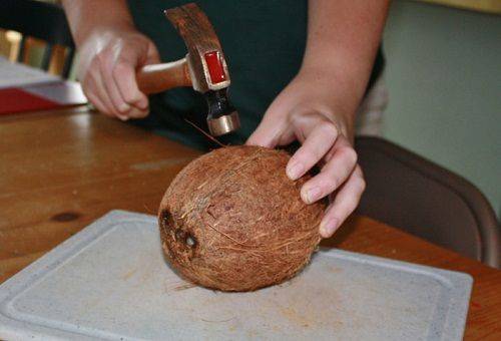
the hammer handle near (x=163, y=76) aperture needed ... 24 mm
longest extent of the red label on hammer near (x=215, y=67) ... 27 mm
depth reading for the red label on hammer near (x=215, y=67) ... 881 mm
